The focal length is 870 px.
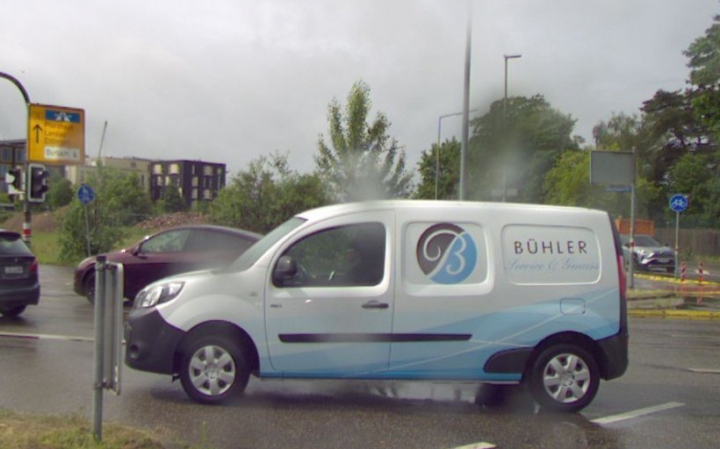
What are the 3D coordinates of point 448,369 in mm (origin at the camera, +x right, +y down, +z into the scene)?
(750, 1227, 7809)

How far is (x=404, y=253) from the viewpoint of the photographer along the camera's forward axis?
7752 mm

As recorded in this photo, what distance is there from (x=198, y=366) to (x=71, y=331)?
5.52m

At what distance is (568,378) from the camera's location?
7.91 m

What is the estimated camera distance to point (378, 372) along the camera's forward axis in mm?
7704

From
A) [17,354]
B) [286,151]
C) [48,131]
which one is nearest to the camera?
[17,354]

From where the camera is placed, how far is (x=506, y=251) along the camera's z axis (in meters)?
7.90

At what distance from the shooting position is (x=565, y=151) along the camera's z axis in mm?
82338

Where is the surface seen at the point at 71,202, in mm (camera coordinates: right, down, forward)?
(-10323, -782, 30153)

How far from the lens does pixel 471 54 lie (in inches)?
883

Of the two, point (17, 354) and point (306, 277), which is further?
point (17, 354)

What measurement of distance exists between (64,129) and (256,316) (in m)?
17.1

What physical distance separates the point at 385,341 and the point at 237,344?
1284 millimetres

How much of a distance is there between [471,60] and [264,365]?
1613 centimetres

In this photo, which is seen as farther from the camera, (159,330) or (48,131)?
(48,131)

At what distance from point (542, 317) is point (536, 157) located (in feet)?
242

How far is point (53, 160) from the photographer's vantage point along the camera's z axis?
22430 mm

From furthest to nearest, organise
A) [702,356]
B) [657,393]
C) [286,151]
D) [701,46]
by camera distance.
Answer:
1. [701,46]
2. [286,151]
3. [702,356]
4. [657,393]

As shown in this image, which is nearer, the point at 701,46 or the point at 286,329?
the point at 286,329

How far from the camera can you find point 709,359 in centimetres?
1161

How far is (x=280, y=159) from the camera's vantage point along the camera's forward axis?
2980cm

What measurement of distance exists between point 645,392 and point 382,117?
21657mm

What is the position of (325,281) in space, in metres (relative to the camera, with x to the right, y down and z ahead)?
(-0.32, 0.47, 7.59)
